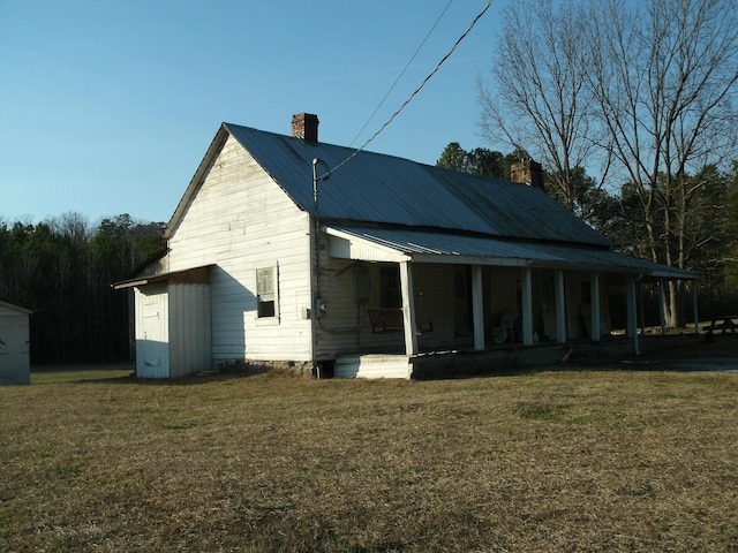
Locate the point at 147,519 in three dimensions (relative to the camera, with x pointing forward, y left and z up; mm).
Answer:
(5270, 1614, -1765)

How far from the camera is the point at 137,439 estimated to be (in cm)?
859

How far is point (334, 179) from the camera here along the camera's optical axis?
18828 mm

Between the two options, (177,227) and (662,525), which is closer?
(662,525)

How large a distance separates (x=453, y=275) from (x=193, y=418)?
34.9ft

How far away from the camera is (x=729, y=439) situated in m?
7.47

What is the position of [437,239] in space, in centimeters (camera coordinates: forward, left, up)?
(1741, -165, 90)

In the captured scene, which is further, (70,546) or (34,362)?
(34,362)

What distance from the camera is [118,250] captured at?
4641 centimetres

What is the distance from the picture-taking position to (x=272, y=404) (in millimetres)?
11500

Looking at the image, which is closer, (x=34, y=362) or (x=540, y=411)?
(x=540, y=411)

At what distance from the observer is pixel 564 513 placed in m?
5.22

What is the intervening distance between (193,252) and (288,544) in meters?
15.9

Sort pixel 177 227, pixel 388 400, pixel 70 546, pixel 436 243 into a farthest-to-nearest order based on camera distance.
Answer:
1. pixel 177 227
2. pixel 436 243
3. pixel 388 400
4. pixel 70 546

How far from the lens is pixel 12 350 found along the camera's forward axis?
19125 millimetres

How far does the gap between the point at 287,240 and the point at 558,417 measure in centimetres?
916

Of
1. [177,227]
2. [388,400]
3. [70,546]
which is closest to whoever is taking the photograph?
[70,546]

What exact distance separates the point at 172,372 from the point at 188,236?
4025 millimetres

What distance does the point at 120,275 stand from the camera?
41469mm

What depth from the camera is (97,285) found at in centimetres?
3984

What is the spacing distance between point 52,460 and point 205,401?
526 cm

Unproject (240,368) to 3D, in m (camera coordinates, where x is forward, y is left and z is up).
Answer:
(17.78, 3.15, -2.25)

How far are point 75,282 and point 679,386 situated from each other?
3513 centimetres
